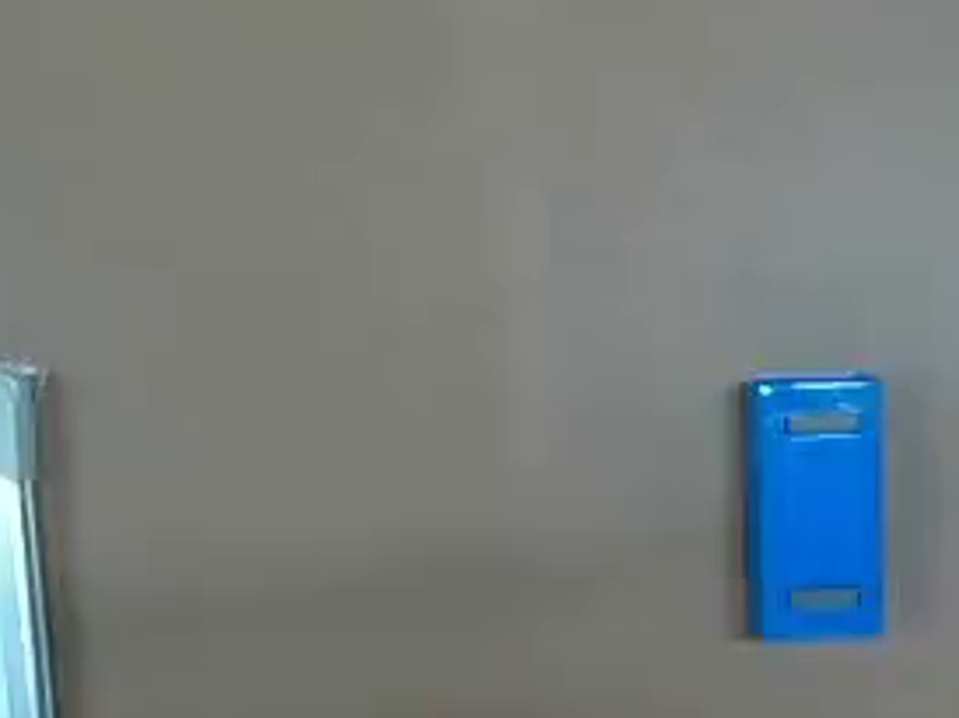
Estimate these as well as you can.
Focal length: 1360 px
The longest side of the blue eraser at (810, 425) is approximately 108 millimeters.
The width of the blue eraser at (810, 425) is 54 millimeters.
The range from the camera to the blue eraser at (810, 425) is 552 millimeters.
